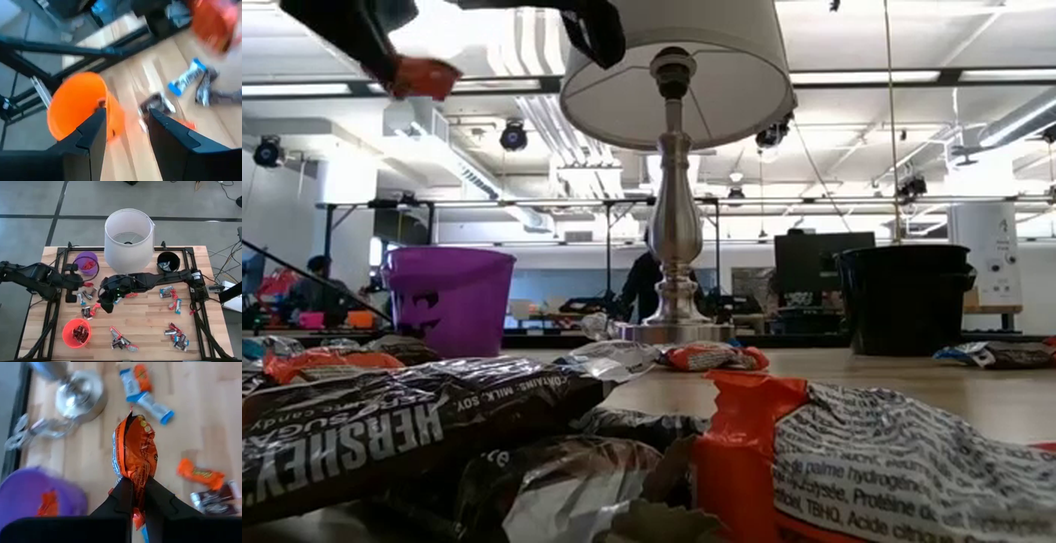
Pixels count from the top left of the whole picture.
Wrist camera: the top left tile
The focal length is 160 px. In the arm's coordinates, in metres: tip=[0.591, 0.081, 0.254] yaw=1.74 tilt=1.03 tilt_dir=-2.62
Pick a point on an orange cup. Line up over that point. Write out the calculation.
Orange cup: at (83, 104)
Going straight down, the gripper lands at: (190, 166)
Offset right in the image ~ -0.208 m
Offset up in the image ~ 0.147 m
Image right, in the arm's axes = (cos(yaw), sin(yaw)) = (cos(1.74), sin(1.74)) = (-0.168, 0.986)
Image up, in the arm's axes = (-sin(yaw), cos(yaw)) = (-0.986, -0.168)
Move = offset right * image right + offset up * image up = -0.208 * (-0.168, 0.986) + 0.147 * (-0.986, -0.168) = (-0.110, -0.230) m
New position = tip + move = (0.591, 0.081) + (-0.110, -0.230) = (0.481, -0.149) m
Length of the move = sqrt((-0.110)**2 + (-0.230)**2) = 0.255 m
Lined up to begin with (within 0.02 m)? 0.255 >= 0.02, so no
